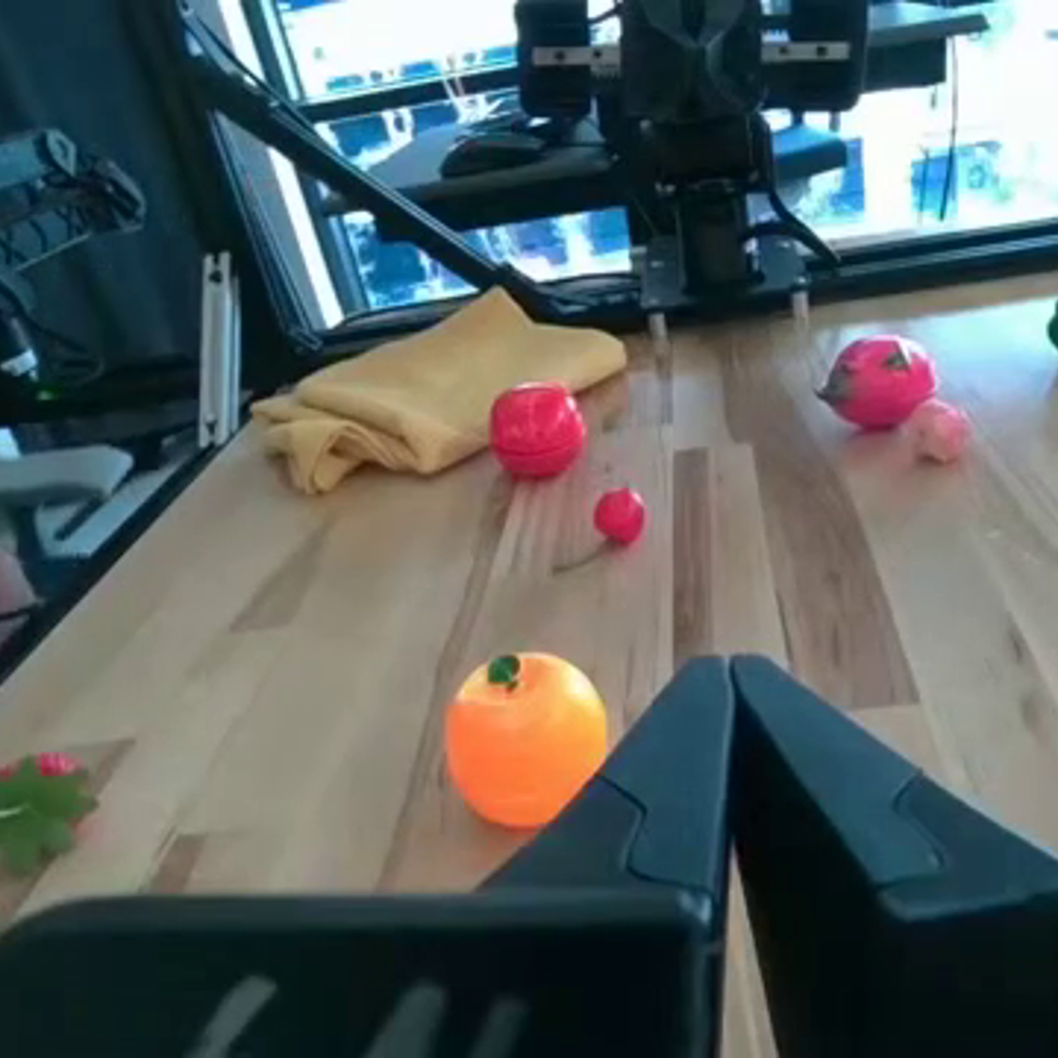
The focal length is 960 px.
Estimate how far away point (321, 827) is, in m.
0.328
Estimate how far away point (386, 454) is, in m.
0.566
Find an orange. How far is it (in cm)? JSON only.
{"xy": [527, 730], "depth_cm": 29.6}
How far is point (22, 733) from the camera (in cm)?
40.2
